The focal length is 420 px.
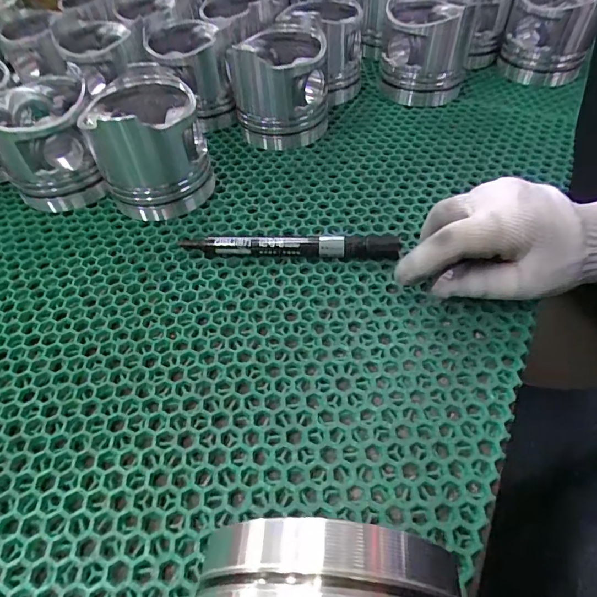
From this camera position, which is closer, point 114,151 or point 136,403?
point 136,403

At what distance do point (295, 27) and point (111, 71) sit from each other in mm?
182

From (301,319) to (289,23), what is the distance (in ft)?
0.96

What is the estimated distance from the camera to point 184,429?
238 mm

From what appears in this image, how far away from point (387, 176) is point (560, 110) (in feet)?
0.72

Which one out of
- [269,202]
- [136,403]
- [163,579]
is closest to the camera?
[163,579]

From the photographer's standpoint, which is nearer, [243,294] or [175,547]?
[175,547]

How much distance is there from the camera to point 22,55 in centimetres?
43.9

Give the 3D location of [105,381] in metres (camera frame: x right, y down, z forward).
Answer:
(-0.119, 0.051, 0.259)

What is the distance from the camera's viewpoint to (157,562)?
0.20 m

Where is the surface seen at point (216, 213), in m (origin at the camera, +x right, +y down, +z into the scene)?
(-0.069, -0.071, 0.354)

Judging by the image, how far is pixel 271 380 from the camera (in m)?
0.26

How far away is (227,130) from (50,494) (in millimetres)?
356

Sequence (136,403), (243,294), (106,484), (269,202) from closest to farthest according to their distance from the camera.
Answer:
(106,484), (136,403), (243,294), (269,202)

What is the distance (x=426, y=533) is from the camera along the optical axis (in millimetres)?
201

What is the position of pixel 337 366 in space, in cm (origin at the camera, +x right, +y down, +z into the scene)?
(2.4, 4.2, 26.1)

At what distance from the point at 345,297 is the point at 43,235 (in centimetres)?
25.4

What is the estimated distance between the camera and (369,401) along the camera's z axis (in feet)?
0.81

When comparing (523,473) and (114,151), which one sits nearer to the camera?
(114,151)

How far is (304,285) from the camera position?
0.991 feet

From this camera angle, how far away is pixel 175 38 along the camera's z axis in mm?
449

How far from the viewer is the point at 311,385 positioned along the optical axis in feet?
0.83

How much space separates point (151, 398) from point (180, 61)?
0.31 metres
